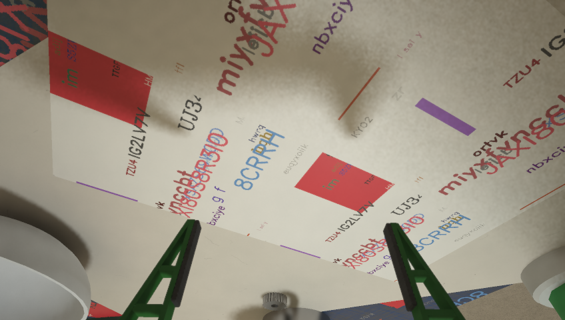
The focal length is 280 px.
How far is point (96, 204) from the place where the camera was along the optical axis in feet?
0.656

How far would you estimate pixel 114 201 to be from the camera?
0.647 feet

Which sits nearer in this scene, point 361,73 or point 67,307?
point 361,73

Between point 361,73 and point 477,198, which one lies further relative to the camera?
point 477,198

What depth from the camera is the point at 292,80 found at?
0.440 ft

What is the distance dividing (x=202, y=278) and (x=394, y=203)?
0.196 m

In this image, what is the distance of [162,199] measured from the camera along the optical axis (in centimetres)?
19.4

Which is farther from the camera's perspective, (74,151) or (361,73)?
(74,151)

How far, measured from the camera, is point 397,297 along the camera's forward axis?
290 mm

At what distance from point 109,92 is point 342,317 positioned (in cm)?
33.6

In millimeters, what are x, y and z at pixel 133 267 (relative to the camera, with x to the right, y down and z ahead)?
(-141, 102, 261)

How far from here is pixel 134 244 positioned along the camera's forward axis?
23.4 cm

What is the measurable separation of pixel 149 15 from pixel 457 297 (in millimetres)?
360

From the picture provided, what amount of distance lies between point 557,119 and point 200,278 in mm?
293

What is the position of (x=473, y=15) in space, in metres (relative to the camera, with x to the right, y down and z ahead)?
(0.079, -0.059, 0.114)

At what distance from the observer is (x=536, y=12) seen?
11.2 cm

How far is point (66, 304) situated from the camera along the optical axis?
0.839 ft

